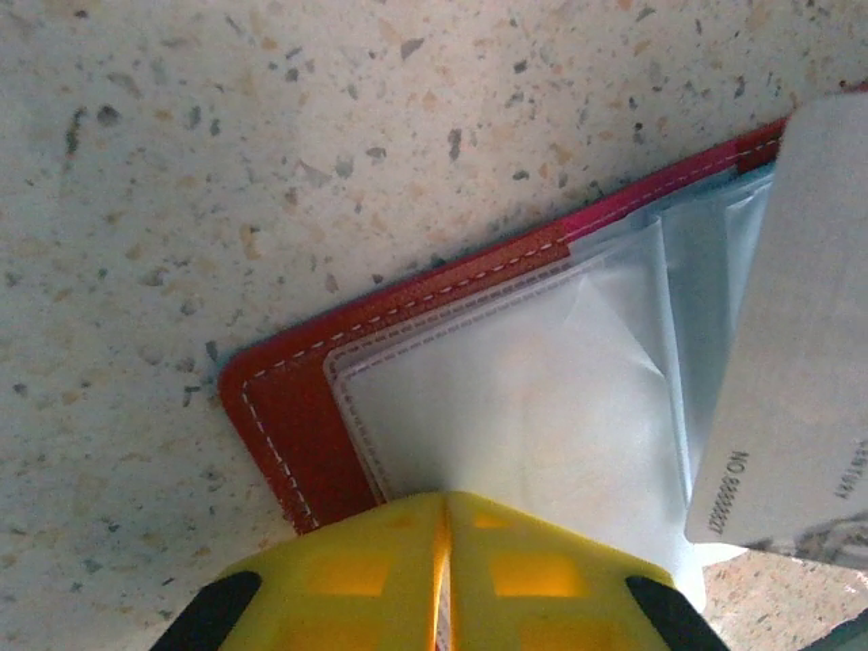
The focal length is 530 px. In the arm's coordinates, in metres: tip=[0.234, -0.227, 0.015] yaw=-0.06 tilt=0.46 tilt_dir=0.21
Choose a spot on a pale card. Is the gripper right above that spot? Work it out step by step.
Pale card: at (794, 353)
Going straight down, the gripper lands at: (425, 496)
Offset right in the image ≈ 0.043 m
Offset up in the image ≈ 0.035 m
Image right, in the arm's axes = (cos(yaw), sin(yaw)) = (cos(-0.06), sin(-0.06)) = (0.998, -0.060)
Image up, in the arm's axes = (-sin(yaw), cos(yaw)) = (0.060, 0.998)
Move = offset right * image right + offset up * image up = 0.043 * (0.998, -0.060) + 0.035 * (0.060, 0.998) = (0.045, 0.032) m
Goal = tip + move = (0.234, -0.227) + (0.045, 0.032) = (0.279, -0.195) m
Length of the move = sqrt(0.045^2 + 0.032^2) = 0.055 m
Lined up (within 0.02 m)? 0.055 >= 0.02, so no
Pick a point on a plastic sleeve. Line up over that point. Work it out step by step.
Plastic sleeve: at (516, 407)
Going straight down, the gripper lands at: (425, 496)
Offset right in the image ≈ 0.015 m
Offset up in the image ≈ 0.019 m
Image right, in the arm's axes = (cos(yaw), sin(yaw)) = (cos(-0.06), sin(-0.06)) = (0.998, -0.060)
Image up, in the arm's axes = (-sin(yaw), cos(yaw)) = (0.060, 0.998)
Move = offset right * image right + offset up * image up = 0.015 * (0.998, -0.060) + 0.019 * (0.060, 0.998) = (0.016, 0.018) m
Goal = tip + move = (0.234, -0.227) + (0.016, 0.018) = (0.250, -0.209) m
Length of the move = sqrt(0.016^2 + 0.018^2) = 0.024 m
Already lined up (within 0.02 m)? 0.024 >= 0.02, so no
